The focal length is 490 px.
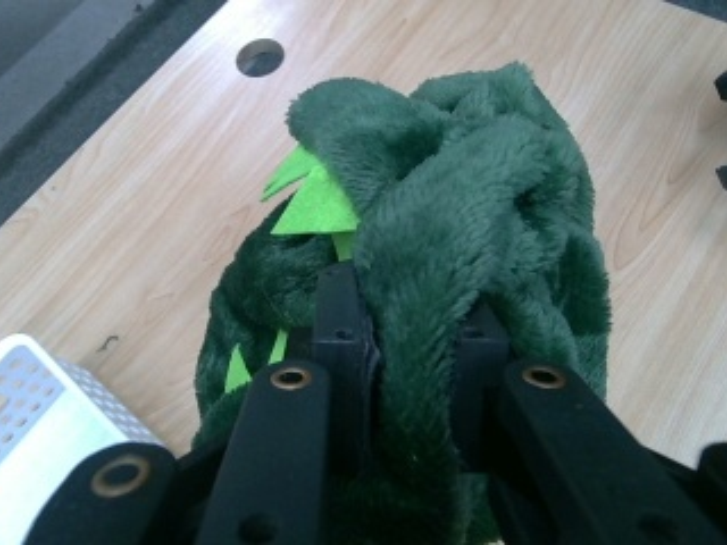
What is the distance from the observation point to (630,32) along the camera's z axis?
458mm

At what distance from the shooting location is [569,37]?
0.46m

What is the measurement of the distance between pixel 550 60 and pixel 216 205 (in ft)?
1.08

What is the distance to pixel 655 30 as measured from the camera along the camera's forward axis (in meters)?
0.46

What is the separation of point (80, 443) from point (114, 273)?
13.9 centimetres

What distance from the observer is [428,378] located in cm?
7.6

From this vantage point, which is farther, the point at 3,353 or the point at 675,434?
the point at 675,434

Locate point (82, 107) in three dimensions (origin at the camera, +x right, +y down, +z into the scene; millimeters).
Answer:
(-731, -429, 1241)

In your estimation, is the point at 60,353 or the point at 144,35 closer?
the point at 60,353

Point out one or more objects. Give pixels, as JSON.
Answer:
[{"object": "fuzzy dark green plush toy", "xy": [448, 214]}]

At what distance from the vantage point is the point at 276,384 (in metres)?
0.07

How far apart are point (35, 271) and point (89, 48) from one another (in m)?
1.18

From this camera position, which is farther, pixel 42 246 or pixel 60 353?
pixel 42 246

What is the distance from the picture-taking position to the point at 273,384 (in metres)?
0.07

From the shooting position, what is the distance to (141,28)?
4.326 feet

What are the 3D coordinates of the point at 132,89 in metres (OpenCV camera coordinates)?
(-0.600, -0.475, 1.246)

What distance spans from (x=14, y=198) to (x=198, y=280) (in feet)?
3.47

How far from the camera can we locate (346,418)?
0.252 ft
